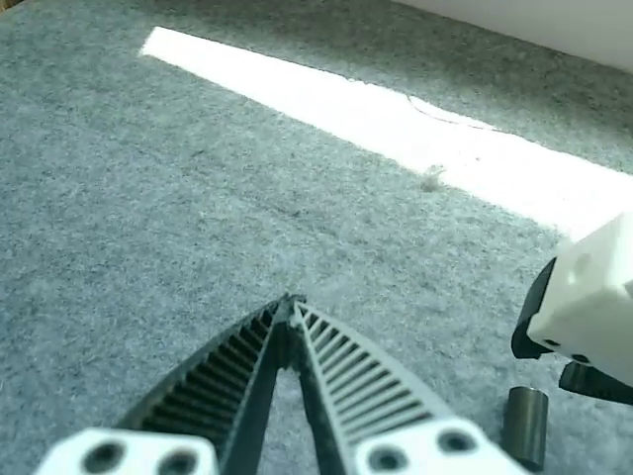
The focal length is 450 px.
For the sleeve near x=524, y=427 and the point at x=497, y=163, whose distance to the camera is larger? the point at x=497, y=163
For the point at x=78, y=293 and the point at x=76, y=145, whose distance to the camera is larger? the point at x=76, y=145
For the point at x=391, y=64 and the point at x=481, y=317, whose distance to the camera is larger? the point at x=391, y=64
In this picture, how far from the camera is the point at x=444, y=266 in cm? 27.1 centimeters
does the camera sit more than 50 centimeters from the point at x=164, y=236 no
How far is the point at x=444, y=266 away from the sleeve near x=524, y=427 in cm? 9.7 centimeters
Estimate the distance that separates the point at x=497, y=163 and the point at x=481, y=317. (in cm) 12.8 centimeters
